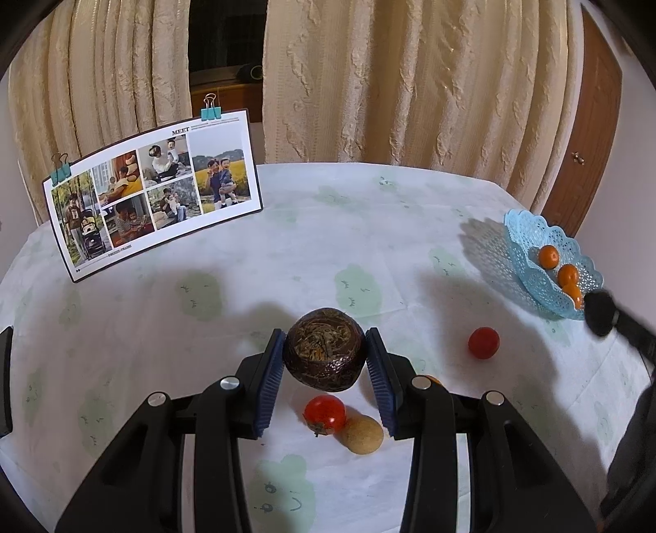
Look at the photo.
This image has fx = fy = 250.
With the camera at the origin and axes x right, y down, z forward, what are the coordinates of the brown husk in centimetres? Answer: (0.0, 3.3, 10.3)
Identify the tan ball and give its position relative to the camera as x, y, z in centimetres, using the axes x right, y down, z forward. Answer: (2.3, 9.8, 12.8)
